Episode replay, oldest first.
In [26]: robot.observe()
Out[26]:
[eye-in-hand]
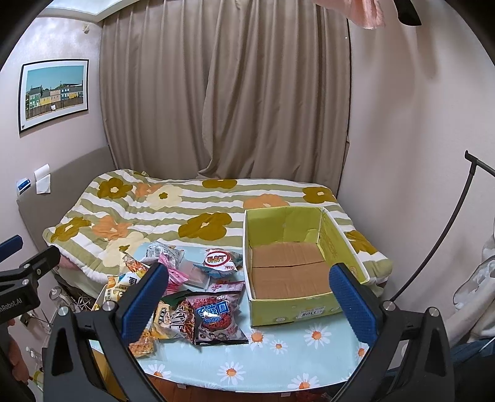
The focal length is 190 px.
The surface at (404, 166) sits 28 in from the camera.
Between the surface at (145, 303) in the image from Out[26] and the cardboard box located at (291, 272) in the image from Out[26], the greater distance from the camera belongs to the cardboard box located at (291, 272) in the image from Out[26].
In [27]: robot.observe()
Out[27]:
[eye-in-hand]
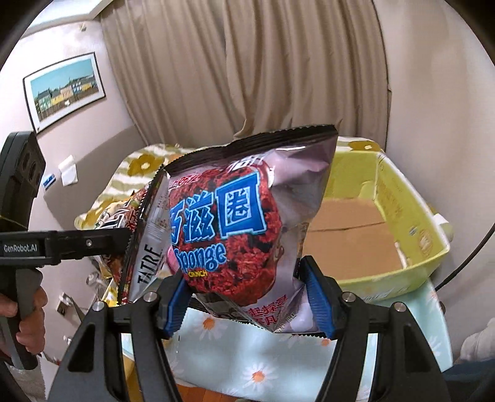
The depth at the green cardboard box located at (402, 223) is 11 in.
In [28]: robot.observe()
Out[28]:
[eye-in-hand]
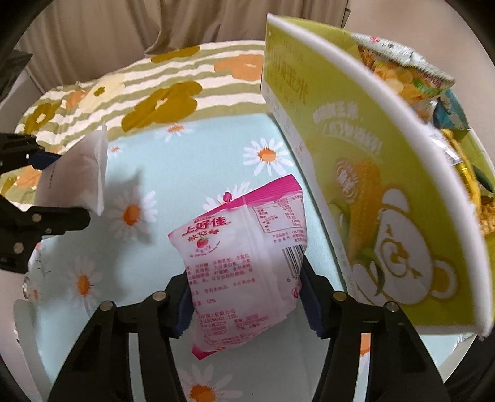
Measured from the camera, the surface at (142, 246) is 6 in away.
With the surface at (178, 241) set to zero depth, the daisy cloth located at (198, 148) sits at 4 in.
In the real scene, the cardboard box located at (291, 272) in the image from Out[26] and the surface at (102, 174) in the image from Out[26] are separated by 68 in, point to point.
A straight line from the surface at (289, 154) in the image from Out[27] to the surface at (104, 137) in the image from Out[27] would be 68 in long.
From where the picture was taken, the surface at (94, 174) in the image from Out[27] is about 41 in away.
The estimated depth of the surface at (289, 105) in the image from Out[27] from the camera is 50 in.
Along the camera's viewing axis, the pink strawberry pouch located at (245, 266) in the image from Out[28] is 4 in out.
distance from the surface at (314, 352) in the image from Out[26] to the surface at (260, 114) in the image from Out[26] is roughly 59 in
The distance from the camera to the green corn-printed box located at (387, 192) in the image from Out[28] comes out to 3 in.
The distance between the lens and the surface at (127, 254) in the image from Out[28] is 6 in.
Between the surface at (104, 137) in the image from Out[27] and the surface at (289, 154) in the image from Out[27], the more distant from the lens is the surface at (104, 137) in the image from Out[27].
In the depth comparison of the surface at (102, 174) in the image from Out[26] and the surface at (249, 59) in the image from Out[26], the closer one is the surface at (249, 59) in the image from Out[26].
